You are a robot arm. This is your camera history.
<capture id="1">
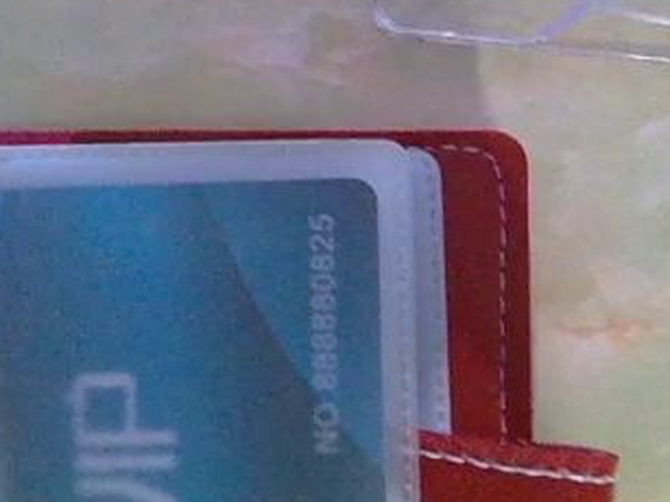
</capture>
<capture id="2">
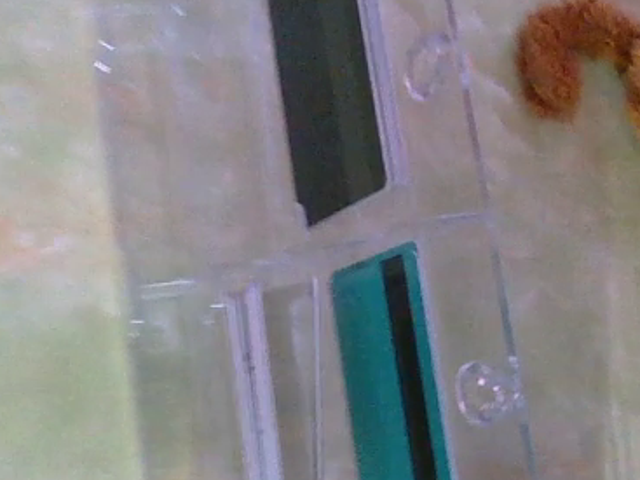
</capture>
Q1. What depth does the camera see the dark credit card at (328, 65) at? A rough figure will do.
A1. 207 mm.

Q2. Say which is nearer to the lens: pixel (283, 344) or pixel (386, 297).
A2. Pixel (386, 297).

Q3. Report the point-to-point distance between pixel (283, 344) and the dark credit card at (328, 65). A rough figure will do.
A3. 110 mm.

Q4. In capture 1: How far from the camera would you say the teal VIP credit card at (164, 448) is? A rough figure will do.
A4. 97 mm.

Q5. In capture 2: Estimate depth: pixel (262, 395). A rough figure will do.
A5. 258 mm.

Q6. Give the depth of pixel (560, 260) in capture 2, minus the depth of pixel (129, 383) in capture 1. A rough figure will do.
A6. 203 mm.

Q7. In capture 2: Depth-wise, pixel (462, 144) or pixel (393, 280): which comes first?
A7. Pixel (393, 280).

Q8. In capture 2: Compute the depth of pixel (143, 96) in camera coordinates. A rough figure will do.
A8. 270 mm.

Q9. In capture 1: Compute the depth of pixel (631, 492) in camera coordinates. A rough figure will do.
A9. 113 mm.

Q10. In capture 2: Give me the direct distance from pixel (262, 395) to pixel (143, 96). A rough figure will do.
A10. 126 mm.

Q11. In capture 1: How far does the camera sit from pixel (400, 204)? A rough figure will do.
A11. 100 mm.

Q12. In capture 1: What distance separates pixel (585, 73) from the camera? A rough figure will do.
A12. 115 mm.

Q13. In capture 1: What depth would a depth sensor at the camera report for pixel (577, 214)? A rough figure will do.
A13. 114 mm.

